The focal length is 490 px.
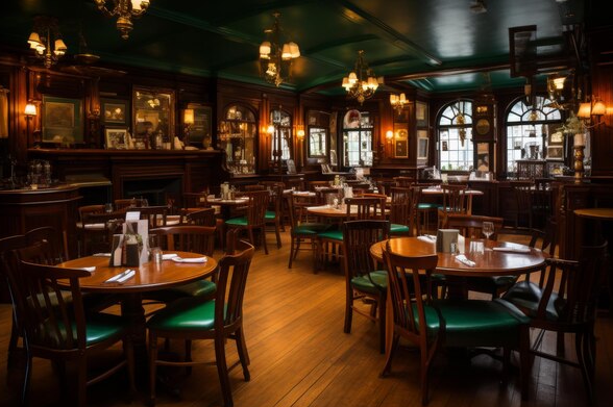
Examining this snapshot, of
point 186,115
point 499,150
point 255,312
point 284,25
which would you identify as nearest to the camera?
point 255,312

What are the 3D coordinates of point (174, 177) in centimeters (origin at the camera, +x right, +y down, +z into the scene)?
(-259, -51, 951)

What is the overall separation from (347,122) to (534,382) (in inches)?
447

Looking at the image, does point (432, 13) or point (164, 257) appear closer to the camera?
point (164, 257)

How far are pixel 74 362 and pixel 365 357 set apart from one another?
217 centimetres

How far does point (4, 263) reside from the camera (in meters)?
2.81

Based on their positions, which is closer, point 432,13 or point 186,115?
point 432,13

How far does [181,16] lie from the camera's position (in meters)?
6.78

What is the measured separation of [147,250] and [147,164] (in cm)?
573

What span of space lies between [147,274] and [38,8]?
4.90 meters

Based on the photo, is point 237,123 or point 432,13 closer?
point 432,13

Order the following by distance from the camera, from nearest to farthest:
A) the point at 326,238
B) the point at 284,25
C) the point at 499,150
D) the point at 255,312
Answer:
1. the point at 255,312
2. the point at 326,238
3. the point at 284,25
4. the point at 499,150

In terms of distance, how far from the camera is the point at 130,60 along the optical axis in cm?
869

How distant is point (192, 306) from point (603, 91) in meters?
5.25

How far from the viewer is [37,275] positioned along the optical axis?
103 inches

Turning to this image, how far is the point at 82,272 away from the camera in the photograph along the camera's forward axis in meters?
2.58

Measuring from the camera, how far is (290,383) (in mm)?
3280

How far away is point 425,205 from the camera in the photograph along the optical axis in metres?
9.86

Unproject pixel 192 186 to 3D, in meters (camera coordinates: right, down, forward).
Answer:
(-2.35, -0.34, 9.95)

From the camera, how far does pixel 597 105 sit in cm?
554

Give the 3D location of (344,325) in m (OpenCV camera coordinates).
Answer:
(0.34, 1.09, 4.35)

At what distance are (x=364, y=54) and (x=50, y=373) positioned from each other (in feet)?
25.4

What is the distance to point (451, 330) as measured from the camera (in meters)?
2.92
